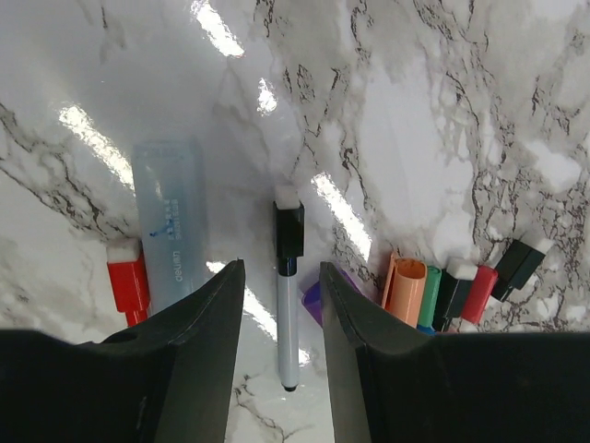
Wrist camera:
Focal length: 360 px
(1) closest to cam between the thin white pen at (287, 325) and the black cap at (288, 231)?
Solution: the black cap
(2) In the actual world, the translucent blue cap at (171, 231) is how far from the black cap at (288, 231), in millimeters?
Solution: 47 millimeters
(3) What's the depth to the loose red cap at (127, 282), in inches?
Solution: 5.9 inches
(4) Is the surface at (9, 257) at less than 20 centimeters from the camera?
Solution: yes
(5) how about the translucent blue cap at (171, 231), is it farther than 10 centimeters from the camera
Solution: yes
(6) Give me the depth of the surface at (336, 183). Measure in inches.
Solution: 6.5 inches
